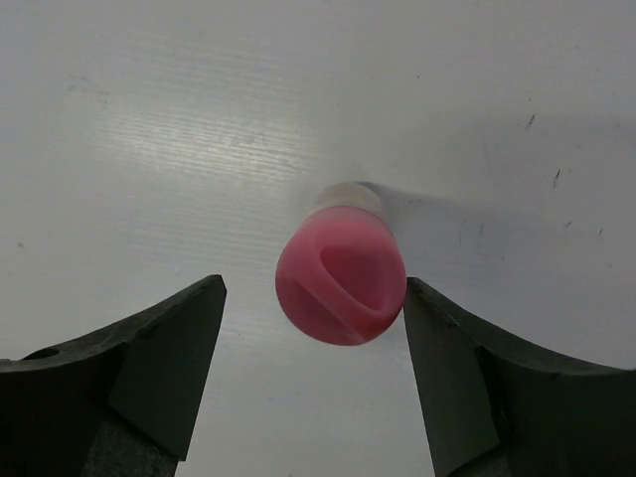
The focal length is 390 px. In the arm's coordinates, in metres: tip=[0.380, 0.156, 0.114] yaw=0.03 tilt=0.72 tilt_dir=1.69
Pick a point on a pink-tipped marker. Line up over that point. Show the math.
Pink-tipped marker: pixel (341, 273)
Where the gripper would land: (311, 285)
Offset right in the image ~ 0.013 m
Offset up in the image ~ 0.013 m
Image right, in the arm's axes = (cos(yaw), sin(yaw)) = (cos(0.03), sin(0.03)) = (1.000, 0.030)
Image up, in the arm's axes = (-sin(yaw), cos(yaw)) = (-0.030, 1.000)
Move = offset right * image right + offset up * image up = 0.013 * (1.000, 0.030) + 0.013 * (-0.030, 1.000) = (0.013, 0.013) m
Goal = tip + move = (0.380, 0.156) + (0.013, 0.013) = (0.393, 0.169) m
Length of the move = sqrt(0.013**2 + 0.013**2) = 0.018 m
Already lined up (within 0.02 m)? 0.018 < 0.02, so yes
